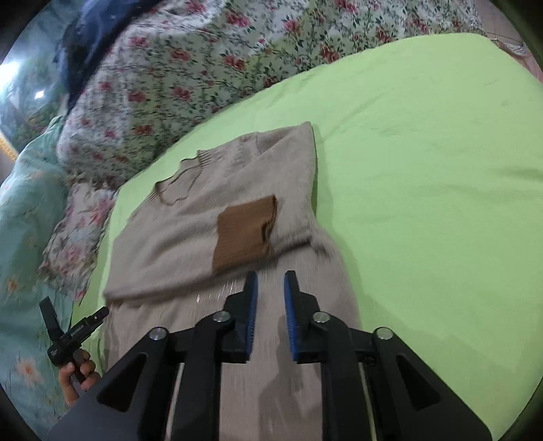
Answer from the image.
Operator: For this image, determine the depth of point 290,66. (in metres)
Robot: 0.349
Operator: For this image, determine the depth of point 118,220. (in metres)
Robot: 0.478
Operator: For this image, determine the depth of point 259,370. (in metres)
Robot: 0.145
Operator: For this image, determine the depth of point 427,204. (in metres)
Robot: 0.134
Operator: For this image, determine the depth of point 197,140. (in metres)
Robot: 0.410
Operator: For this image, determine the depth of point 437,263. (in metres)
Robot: 0.109
